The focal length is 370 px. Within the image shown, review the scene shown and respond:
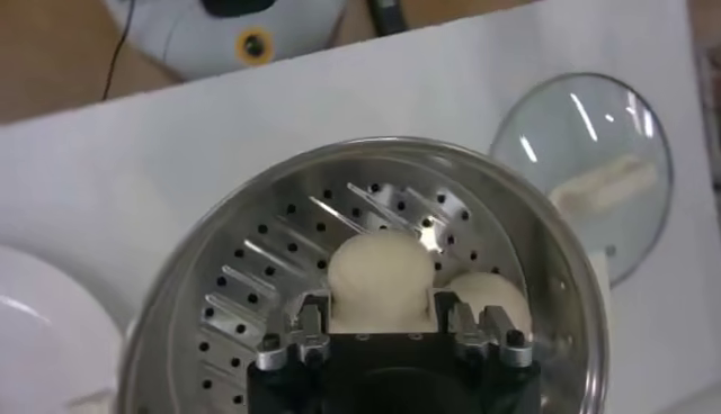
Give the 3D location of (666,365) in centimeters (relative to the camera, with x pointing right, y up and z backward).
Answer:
(44.6, -22.3, -54.0)

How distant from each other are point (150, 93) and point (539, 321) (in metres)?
0.42

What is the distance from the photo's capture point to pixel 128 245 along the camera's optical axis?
1.231 ft

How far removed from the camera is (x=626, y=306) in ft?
1.70

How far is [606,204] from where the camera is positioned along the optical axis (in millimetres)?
420

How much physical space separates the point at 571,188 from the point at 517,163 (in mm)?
69

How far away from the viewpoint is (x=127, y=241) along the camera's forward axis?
375 mm

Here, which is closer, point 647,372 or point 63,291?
point 63,291

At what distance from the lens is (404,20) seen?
43.78 inches

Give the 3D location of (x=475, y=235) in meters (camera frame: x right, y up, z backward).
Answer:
(0.091, -0.018, -0.298)

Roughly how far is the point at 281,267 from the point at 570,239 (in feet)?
0.64

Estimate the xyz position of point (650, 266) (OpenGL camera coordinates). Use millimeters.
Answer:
(410, -74, -524)

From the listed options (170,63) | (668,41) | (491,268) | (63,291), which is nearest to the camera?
(491,268)

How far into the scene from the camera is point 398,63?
0.43 metres

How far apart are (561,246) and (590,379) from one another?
9.6cm

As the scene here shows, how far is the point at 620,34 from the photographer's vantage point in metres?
0.49

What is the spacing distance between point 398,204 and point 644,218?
1.431 feet

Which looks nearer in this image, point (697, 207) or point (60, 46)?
point (697, 207)

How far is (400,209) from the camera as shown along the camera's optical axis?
0.28 meters

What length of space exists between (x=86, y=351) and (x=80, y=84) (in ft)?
3.03

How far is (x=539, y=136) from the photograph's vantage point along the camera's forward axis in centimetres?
47.2

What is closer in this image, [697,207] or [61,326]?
[61,326]

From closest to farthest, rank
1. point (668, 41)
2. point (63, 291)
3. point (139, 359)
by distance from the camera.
point (139, 359)
point (63, 291)
point (668, 41)
